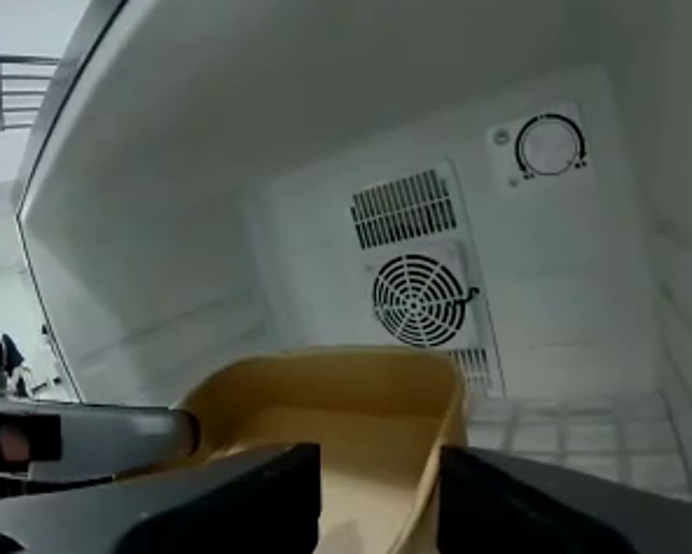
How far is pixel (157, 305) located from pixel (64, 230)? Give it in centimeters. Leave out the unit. 9.5
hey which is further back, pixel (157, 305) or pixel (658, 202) pixel (157, 305)
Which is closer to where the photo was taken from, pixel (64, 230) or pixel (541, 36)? pixel (541, 36)
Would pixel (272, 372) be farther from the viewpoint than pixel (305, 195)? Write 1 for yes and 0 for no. 0
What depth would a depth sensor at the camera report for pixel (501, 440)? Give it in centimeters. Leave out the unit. 21.0
